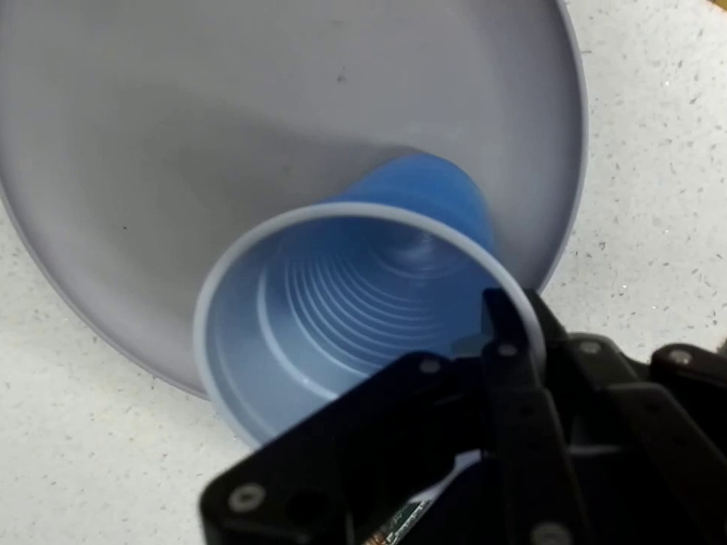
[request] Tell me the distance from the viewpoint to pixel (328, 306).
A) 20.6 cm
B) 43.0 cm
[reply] A)
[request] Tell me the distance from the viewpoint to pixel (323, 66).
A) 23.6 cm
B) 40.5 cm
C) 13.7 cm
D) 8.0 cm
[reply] A)
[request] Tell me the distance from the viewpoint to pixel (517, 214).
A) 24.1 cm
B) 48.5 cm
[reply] A)
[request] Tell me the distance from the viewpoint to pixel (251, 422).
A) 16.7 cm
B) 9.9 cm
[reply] A)
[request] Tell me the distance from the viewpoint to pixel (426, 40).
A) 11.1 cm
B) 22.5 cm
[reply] B)
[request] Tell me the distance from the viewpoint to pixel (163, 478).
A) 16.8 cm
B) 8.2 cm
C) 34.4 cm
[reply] C)
